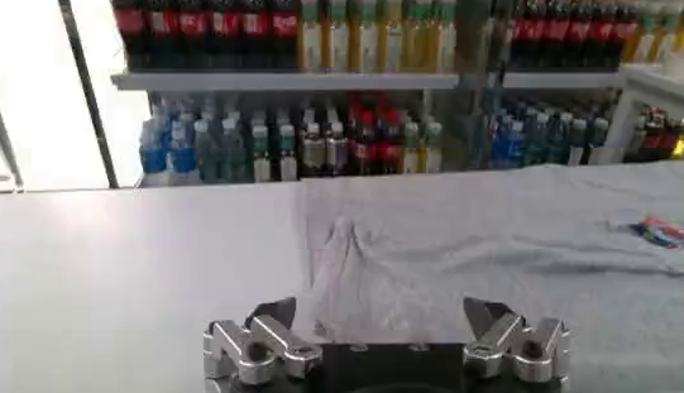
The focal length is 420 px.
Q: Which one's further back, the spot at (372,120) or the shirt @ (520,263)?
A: the spot at (372,120)
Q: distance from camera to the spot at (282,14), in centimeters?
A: ~103.6 cm
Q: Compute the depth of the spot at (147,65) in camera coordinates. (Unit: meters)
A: ~1.048 m
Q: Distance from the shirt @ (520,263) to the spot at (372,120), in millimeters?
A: ~911 mm
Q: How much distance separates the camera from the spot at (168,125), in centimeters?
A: ~120.6 cm
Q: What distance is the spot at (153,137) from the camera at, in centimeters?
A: ~113.8 cm
